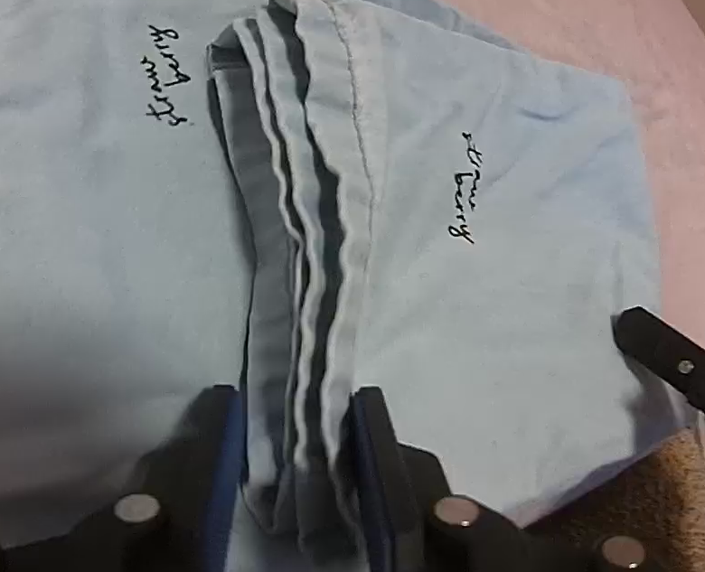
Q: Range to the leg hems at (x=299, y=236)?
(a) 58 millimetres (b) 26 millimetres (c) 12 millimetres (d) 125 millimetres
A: d
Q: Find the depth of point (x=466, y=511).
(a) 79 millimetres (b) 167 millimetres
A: a
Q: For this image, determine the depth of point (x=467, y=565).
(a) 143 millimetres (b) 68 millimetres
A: b
